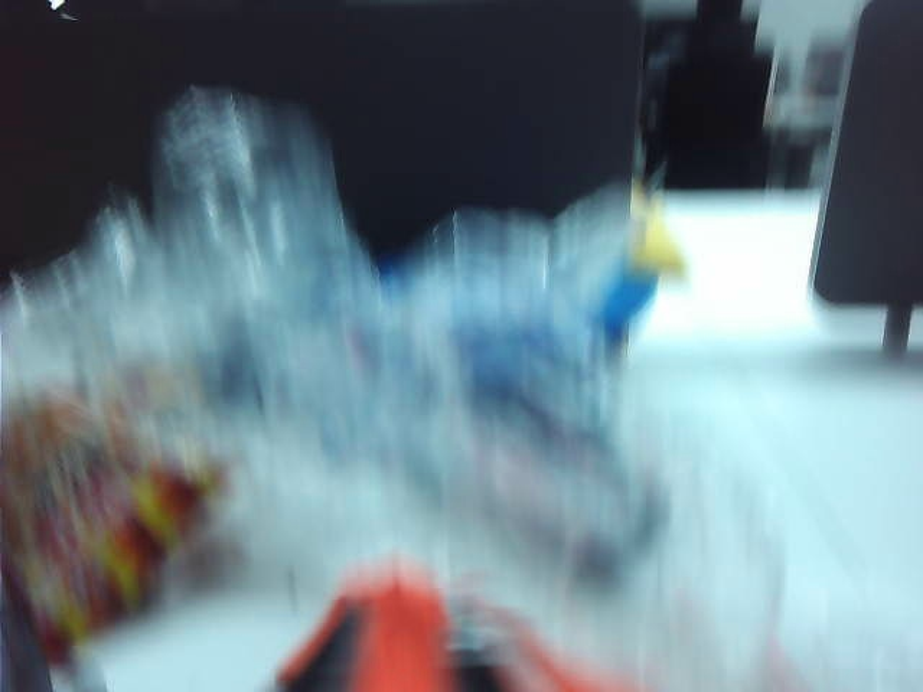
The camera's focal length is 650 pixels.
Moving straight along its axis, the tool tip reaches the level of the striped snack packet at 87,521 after 220 millimetres.
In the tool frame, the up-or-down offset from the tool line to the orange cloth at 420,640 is 243 millimetres down.
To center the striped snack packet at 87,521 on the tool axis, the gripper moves 229 millimetres to the left and 221 millimetres down.
